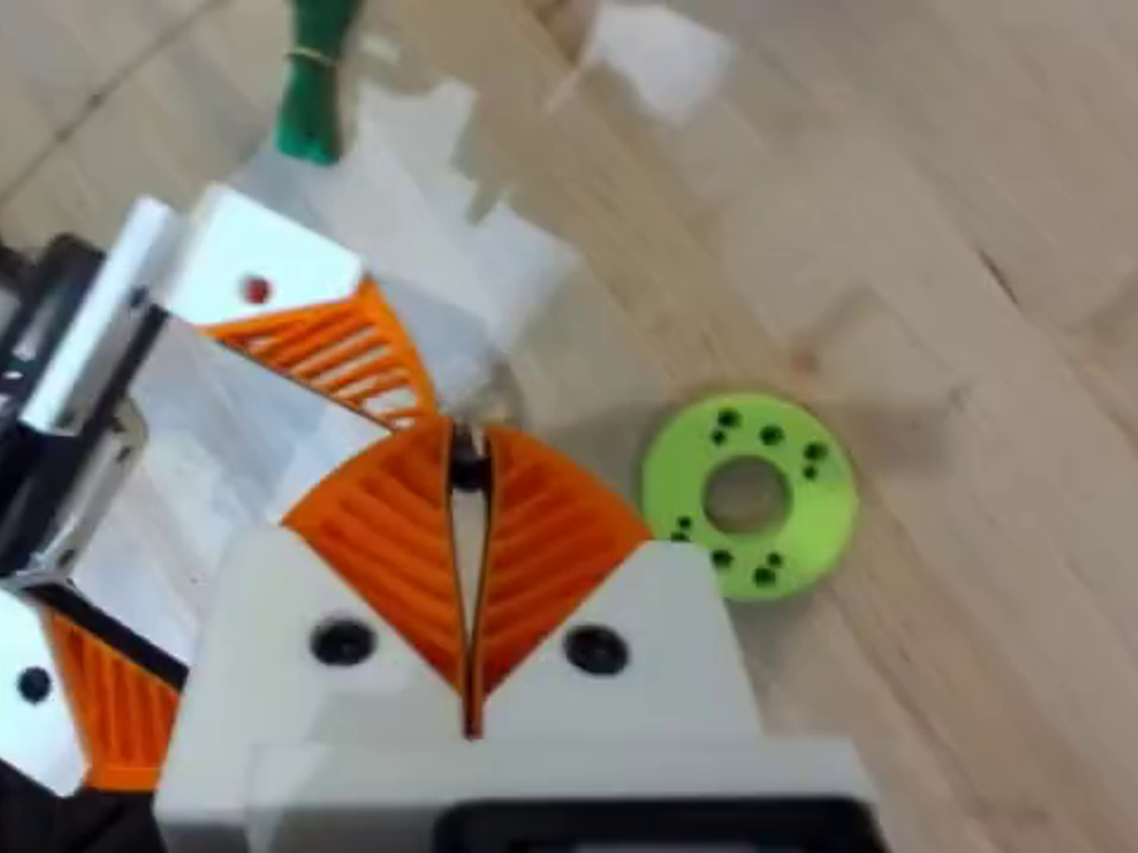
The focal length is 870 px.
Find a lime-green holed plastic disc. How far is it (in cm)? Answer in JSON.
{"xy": [774, 560], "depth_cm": 38.5}
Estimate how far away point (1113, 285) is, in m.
0.367
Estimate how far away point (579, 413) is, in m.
0.407
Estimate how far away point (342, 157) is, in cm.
42.5
